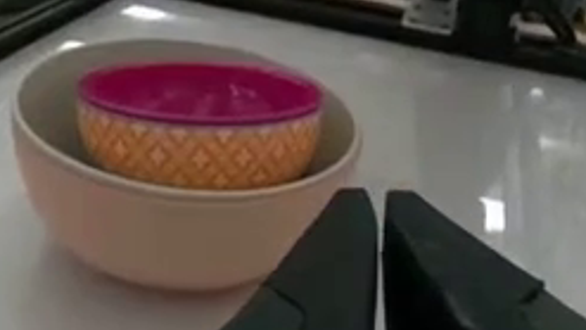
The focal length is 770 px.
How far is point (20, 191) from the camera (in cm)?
42.9
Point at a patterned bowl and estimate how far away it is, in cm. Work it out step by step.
Pixel: (198, 148)
Edge pixels: (77, 124), (321, 124)
Span in the image = 321 - 77 = 244 px
Physical span ~ 11.5 cm
Depth = focal length * physical span / span in the image = 770 * 11.5 / 244 = 36.3 cm
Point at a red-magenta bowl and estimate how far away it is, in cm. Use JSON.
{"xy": [198, 91], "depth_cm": 41.2}
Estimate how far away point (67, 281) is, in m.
0.364
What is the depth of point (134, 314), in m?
0.350
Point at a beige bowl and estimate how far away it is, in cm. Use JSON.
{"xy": [179, 214], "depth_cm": 32.2}
